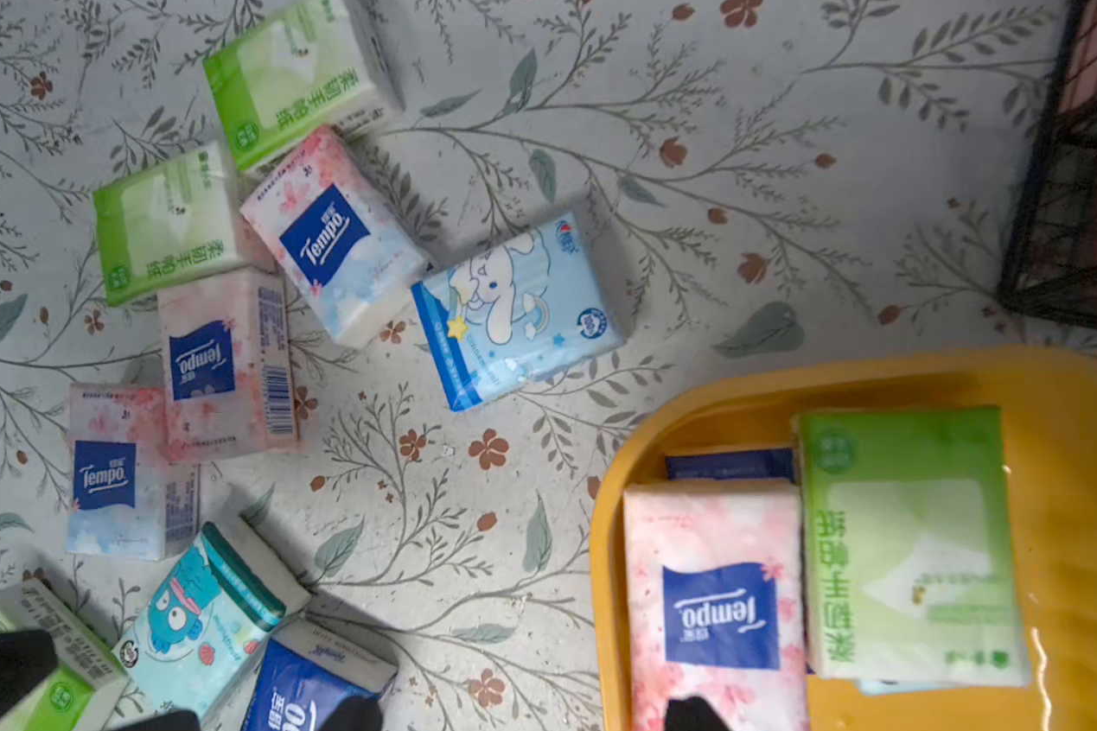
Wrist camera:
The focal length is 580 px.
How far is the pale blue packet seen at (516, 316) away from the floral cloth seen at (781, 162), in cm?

Estimated: 12.6 centimetres.

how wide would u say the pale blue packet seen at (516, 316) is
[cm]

My estimate is 7.3 centimetres.

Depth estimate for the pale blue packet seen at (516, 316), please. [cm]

Depth: 23.2 centimetres.

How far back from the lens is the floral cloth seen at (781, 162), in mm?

It's roughly 241 millimetres from the lens.

